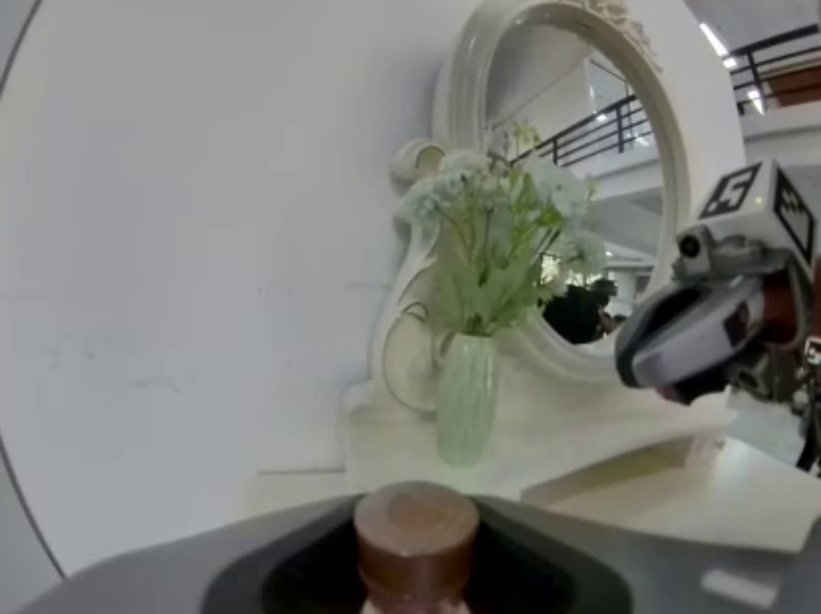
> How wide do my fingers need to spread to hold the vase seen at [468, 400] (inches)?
Just about 2.1 inches.
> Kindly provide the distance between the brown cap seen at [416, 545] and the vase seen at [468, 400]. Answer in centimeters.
Roughly 19.9 centimeters in a straight line.
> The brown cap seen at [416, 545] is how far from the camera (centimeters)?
7.6 centimeters or so.
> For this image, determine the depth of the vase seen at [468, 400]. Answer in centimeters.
It's roughly 26.6 centimeters from the lens.
